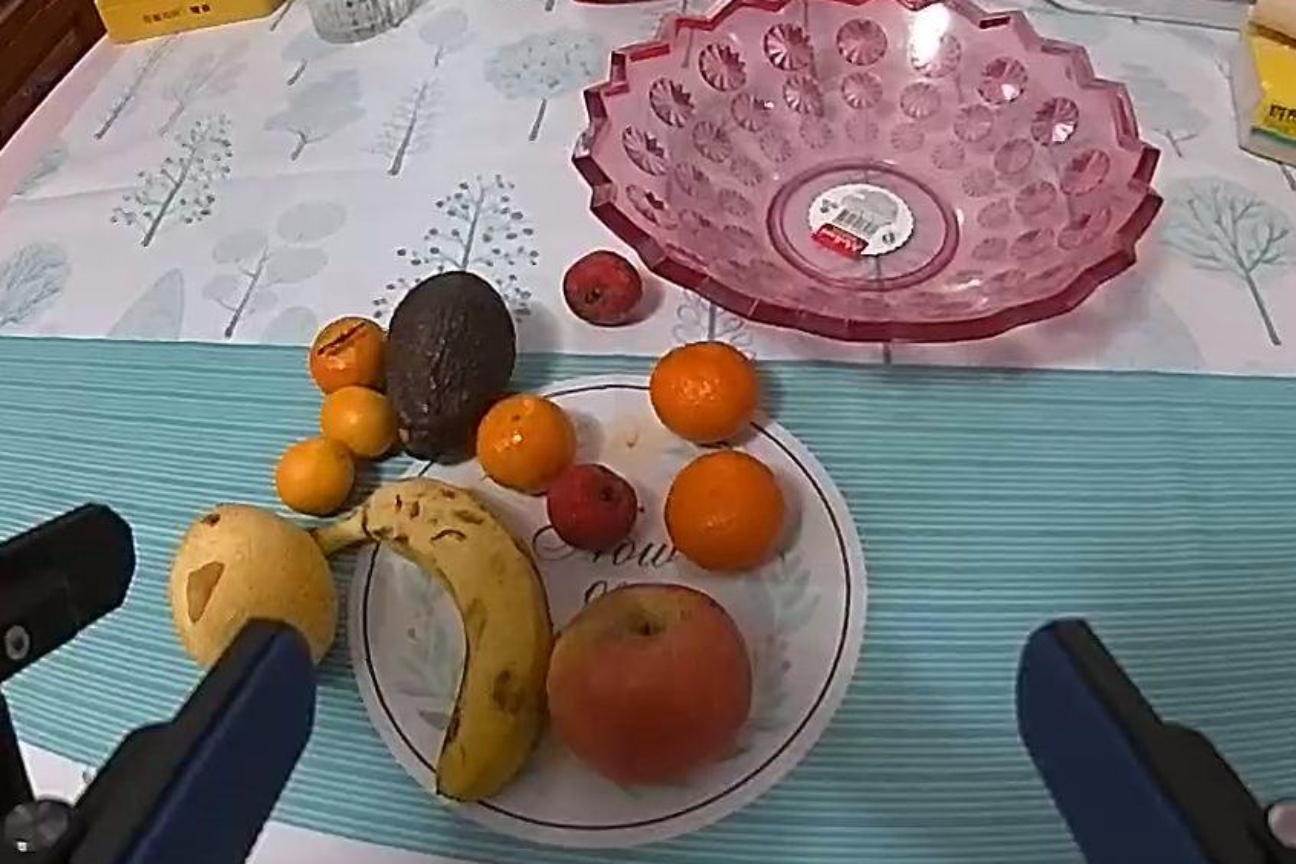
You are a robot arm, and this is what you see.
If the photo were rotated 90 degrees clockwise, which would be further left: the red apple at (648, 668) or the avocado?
the red apple
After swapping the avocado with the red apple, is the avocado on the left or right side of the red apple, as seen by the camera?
right
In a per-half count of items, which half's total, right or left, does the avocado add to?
left
